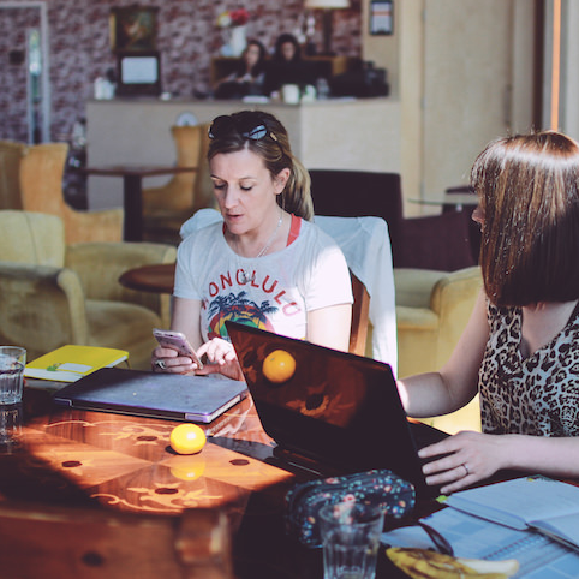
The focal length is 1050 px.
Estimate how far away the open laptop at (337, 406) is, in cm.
158.2
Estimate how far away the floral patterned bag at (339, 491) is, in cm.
139.6
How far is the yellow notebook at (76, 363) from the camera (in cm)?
227.1
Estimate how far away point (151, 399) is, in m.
2.002
